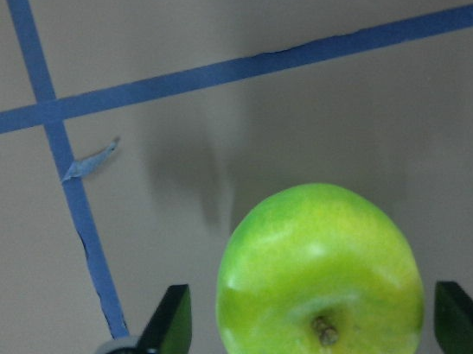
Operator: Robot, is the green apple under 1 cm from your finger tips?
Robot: no
